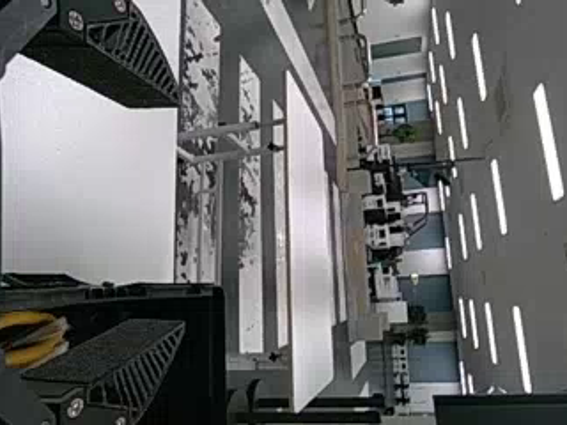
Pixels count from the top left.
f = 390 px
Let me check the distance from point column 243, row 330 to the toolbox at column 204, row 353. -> 2.16 meters
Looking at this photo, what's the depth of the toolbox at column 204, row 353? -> 0.49 meters
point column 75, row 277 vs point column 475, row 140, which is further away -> Point column 475, row 140
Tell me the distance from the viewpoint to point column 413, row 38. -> 8.73 meters
